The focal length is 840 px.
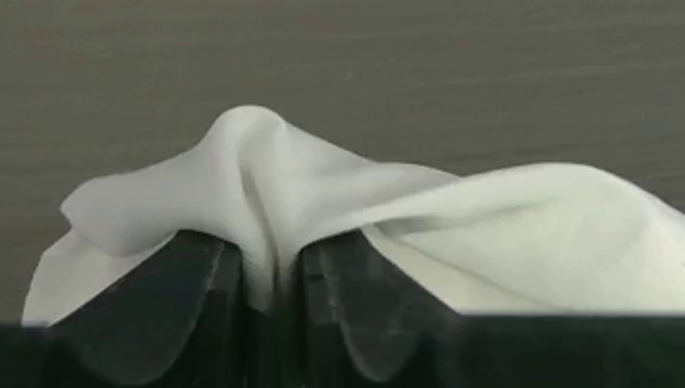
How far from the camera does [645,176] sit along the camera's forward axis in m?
0.584

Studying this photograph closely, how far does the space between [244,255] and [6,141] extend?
1.350 feet

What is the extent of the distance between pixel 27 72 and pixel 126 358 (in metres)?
0.461

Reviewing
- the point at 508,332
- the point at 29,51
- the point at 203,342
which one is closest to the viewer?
the point at 508,332

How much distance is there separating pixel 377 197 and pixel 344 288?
3.9cm

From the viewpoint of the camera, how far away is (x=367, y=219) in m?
0.128

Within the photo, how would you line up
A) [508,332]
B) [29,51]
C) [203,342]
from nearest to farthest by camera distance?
[508,332], [203,342], [29,51]

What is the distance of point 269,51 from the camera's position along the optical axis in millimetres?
535

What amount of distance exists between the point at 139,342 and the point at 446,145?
19.09 inches

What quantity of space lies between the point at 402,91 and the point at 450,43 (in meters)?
0.053

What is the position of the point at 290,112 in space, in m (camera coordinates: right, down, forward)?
(-0.034, -0.052, 0.527)

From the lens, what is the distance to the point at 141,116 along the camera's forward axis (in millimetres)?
503

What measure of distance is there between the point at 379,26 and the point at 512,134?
115 mm

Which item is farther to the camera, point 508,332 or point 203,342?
point 203,342

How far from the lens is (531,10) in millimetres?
594

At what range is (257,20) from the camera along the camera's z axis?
53.8 cm

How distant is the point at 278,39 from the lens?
539mm

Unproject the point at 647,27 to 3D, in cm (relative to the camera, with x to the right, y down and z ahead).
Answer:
(22.3, -12.3, 61.7)

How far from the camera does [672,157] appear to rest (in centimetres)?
59.4

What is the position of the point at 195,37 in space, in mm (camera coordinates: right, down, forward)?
(-95, -101, 525)

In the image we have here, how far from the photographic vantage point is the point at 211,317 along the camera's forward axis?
0.087 metres
